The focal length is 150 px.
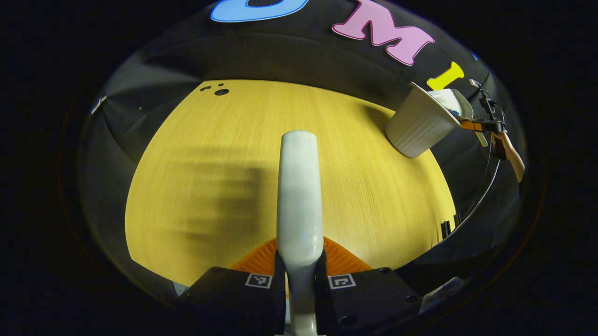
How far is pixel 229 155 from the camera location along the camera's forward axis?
0.309 meters

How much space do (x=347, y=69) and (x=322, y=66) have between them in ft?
0.327

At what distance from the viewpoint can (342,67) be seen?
0.420m

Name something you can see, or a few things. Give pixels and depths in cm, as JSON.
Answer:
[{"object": "bin", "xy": [415, 125], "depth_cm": 34.9}, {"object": "desktop", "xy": [210, 187], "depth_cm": 26.2}]

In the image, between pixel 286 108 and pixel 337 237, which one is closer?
pixel 337 237

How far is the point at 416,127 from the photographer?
35.0 cm

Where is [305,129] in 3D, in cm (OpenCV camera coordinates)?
(1.7, -13.5, 40.4)

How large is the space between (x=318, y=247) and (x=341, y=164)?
0.292 metres

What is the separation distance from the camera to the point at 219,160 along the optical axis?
0.297 m

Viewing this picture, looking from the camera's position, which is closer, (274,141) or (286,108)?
(274,141)

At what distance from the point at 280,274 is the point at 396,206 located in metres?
0.372

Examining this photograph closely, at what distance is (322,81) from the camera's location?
1.682 ft

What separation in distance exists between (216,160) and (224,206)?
0.119 m

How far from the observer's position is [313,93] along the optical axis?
53.1 centimetres

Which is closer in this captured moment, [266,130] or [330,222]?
[330,222]

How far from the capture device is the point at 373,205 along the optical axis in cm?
31.9

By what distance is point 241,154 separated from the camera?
31.8 centimetres

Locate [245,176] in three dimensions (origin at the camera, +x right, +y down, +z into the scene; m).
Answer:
(-0.111, 0.011, 0.293)
